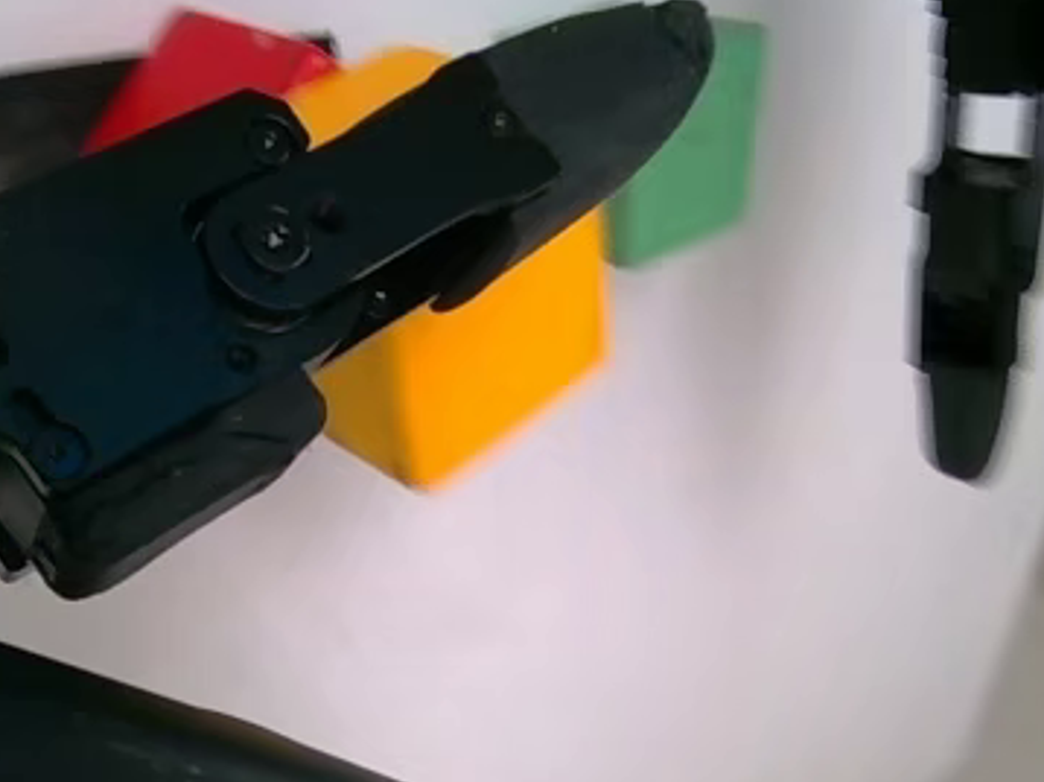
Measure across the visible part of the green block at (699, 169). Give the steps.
Real size ≈ 5.6 cm
Opposite edges: (646, 261), (765, 57)
Size in the image = sqrt((765 - 646)^2 + (261 - 57)^2) = 236 px
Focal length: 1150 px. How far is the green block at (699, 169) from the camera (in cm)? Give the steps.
Depth = focal length * real size / size in the image = 1150 * 5.6 / 236 = 27.3 cm
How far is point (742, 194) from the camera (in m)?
0.294
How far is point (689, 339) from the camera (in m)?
0.400
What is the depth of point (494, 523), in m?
0.367
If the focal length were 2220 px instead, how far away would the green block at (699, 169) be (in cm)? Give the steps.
Depth = focal length * real size / size in the image = 2220 * 5.6 / 236 = 52.7 cm
